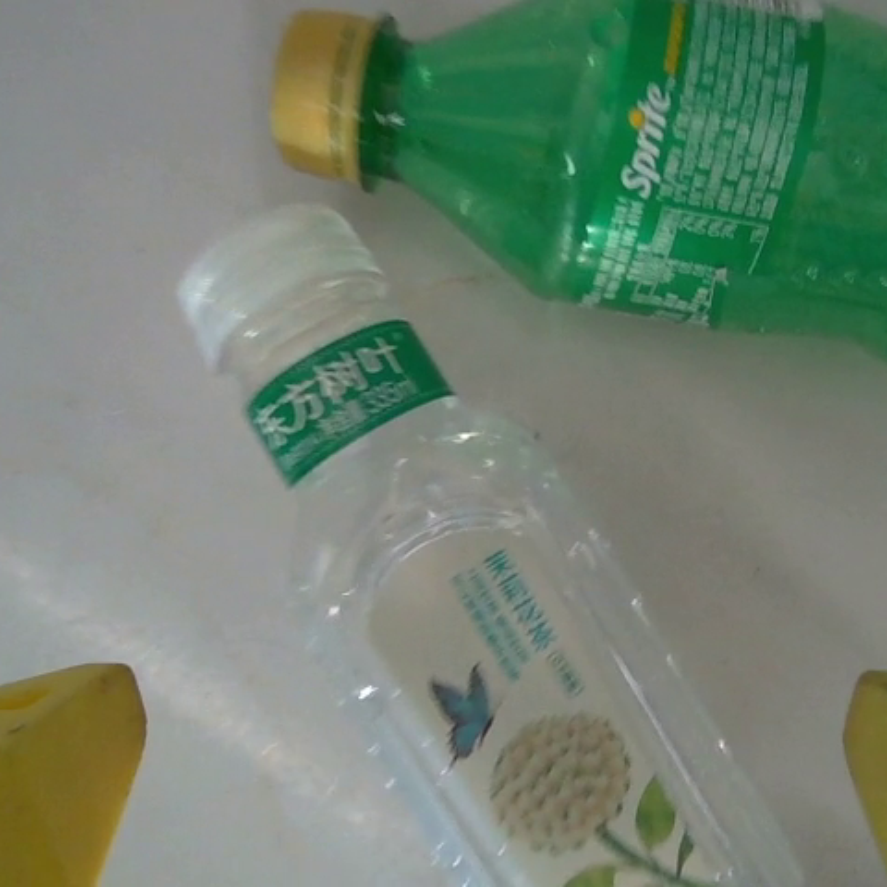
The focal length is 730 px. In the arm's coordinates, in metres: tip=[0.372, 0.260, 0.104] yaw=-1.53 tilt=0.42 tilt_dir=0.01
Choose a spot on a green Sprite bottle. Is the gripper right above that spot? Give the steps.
Green Sprite bottle: pixel (730, 167)
Where the gripper would land: (493, 637)
Gap right in the picture: about 0.037 m
Gap up in the picture: about 0.077 m
Picture right, in the arm's axes = (cos(yaw), sin(yaw)) = (cos(-1.53), sin(-1.53)) = (0.041, -0.999)
Picture up, in the arm's axes = (-sin(yaw), cos(yaw)) = (0.999, 0.041)
Move = gap right * picture right + gap up * picture up = 0.037 * (0.041, -0.999) + 0.077 * (0.999, 0.041) = (0.078, -0.034) m
Goal = tip + move = (0.372, 0.260) + (0.078, -0.034) = (0.450, 0.226) m
Distance to move = sqrt(0.078^2 + (-0.034)^2) = 0.085 m
Lined up (within 0.02 m)? 0.085 >= 0.02, so no
